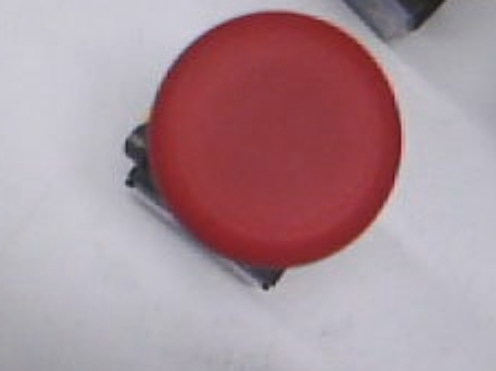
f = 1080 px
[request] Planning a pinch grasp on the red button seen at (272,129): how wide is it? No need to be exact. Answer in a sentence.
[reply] A grasp on the red button seen at (272,129) requires a jaw opening of about 38 mm.
